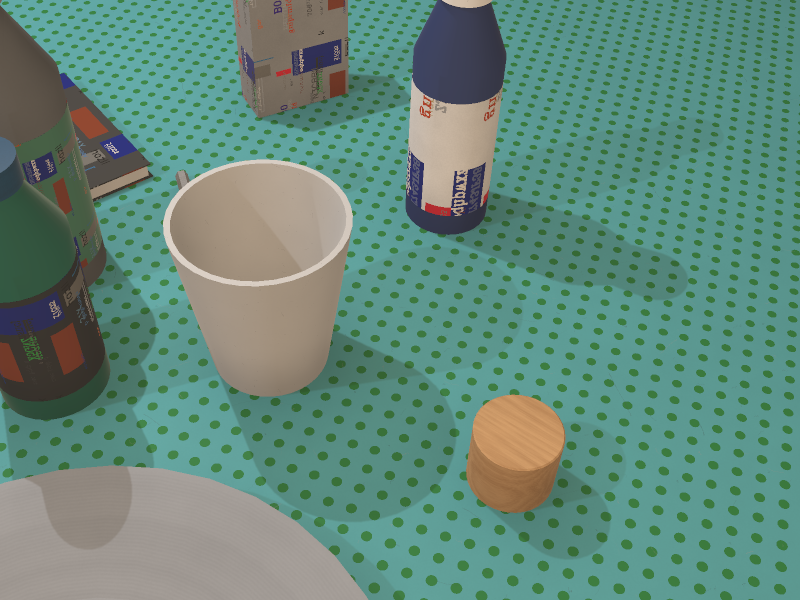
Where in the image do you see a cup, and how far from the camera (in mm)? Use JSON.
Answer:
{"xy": [262, 243], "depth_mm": 498}

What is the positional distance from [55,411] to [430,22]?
271 millimetres

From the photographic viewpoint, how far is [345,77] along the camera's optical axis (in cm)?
66.0

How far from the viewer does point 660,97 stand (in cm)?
68.2

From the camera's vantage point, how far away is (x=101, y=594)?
1.342 feet

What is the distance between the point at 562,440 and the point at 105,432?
22.0cm

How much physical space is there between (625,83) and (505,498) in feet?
1.217

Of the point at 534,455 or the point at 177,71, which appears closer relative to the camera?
the point at 534,455

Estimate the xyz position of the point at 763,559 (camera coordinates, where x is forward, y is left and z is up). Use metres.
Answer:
(0.436, -0.165, -0.118)

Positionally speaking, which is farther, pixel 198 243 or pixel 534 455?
pixel 198 243

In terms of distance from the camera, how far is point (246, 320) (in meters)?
0.433

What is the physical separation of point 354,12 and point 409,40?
5.6 centimetres

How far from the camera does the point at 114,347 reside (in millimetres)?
508

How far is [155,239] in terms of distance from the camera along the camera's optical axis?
565 millimetres

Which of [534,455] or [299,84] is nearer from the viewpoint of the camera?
[534,455]

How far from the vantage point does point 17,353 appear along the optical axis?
0.437 metres

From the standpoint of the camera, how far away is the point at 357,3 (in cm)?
75.5

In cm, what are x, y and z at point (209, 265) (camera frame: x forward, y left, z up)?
(48.5, 9.6, 1.7)
